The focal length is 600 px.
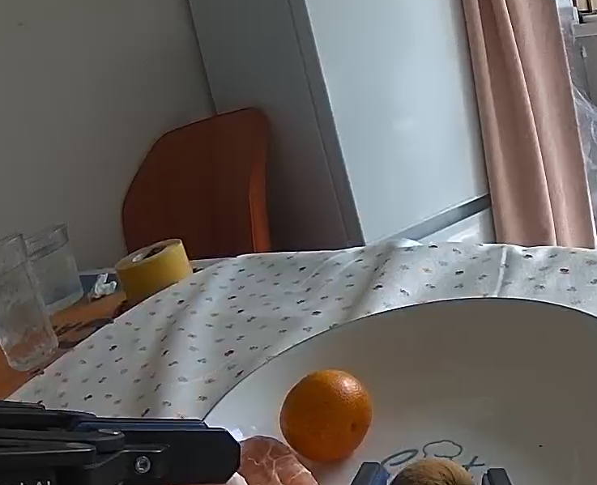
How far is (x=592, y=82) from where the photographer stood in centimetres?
142.2

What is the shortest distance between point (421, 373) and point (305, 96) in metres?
0.869

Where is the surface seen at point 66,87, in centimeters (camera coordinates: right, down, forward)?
(-56.7, -38.0, 134.5)

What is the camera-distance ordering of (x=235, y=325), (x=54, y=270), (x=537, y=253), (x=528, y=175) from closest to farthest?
(x=537, y=253), (x=235, y=325), (x=54, y=270), (x=528, y=175)

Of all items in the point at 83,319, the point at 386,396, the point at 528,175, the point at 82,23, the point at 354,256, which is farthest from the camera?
the point at 82,23

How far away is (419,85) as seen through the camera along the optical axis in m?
1.130

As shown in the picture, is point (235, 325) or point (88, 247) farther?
point (88, 247)

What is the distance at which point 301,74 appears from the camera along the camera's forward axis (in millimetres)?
1095

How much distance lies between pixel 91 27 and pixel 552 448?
1427 millimetres

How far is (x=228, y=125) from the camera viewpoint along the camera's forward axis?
1.304 m

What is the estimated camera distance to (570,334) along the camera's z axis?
10.49 inches

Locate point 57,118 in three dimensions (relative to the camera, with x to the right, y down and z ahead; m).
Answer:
(-0.584, -0.305, 1.345)

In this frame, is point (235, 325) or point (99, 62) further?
point (99, 62)

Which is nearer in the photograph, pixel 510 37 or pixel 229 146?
pixel 510 37

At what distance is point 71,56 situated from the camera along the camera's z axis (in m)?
1.342

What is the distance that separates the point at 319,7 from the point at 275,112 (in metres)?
0.265

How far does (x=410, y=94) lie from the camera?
1.125m

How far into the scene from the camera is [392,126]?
1113 mm

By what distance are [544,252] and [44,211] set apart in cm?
121.3

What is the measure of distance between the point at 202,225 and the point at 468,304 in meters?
1.010

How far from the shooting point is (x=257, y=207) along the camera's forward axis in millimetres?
1166

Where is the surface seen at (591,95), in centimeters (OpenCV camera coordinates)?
(74.8, -41.5, 143.3)

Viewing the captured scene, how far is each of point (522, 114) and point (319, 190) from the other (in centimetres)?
44.4
